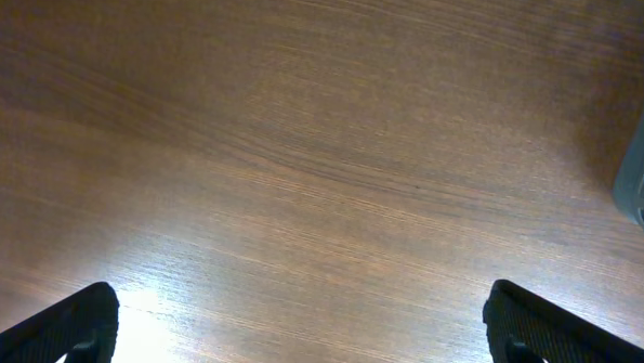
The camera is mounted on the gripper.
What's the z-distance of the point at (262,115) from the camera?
About 0.361 m.
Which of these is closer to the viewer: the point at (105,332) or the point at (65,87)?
The nearer one is the point at (105,332).
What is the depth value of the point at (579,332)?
The camera is 0.072 m from the point at (579,332).
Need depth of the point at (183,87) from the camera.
Roughly 0.364 m from the viewpoint.
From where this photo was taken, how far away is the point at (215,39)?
The depth is 0.355 m.
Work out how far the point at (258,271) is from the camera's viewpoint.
Close to 0.384 m.
